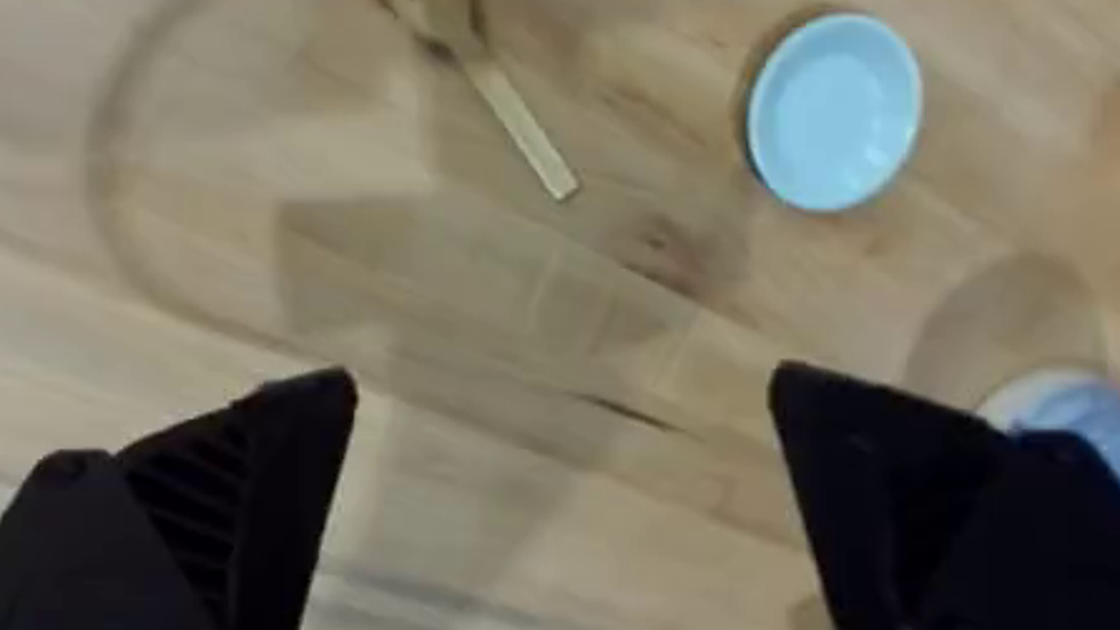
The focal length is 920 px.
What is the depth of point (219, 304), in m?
0.349
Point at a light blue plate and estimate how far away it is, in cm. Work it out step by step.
Position in the image: (837, 91)
Endpoints: (833, 16), (833, 209)
Apparent size = 209 - 16 = 193 px
Actual size: about 8.0 cm
Depth = focal length * actual size / apparent size = 920 * 8.0 / 193 = 38.1 cm
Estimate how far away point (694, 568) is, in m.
0.461
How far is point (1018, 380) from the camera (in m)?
0.474
